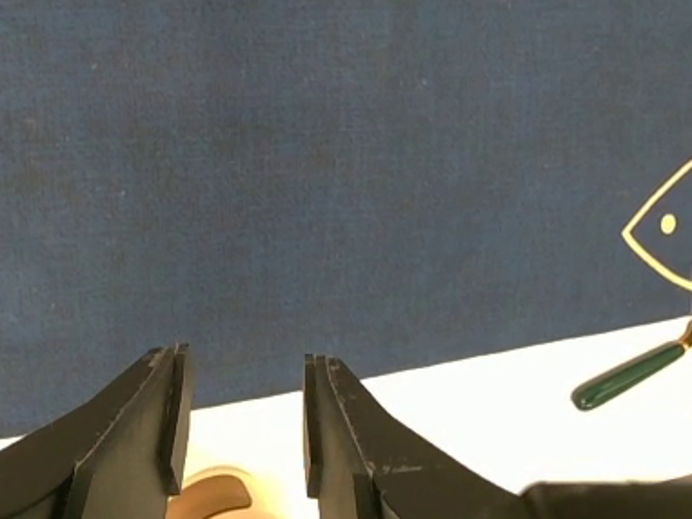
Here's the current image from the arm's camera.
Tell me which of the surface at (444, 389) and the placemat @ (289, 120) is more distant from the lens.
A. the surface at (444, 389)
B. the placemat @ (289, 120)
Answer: A
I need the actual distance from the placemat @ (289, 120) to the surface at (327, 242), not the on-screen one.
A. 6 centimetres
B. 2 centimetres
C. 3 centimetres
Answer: A
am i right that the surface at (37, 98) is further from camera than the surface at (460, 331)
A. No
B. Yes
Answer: A
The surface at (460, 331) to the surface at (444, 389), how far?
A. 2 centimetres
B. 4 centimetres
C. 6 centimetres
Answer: B
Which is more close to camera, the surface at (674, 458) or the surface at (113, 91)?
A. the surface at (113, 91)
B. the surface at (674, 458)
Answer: A
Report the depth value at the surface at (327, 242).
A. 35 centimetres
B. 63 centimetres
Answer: A
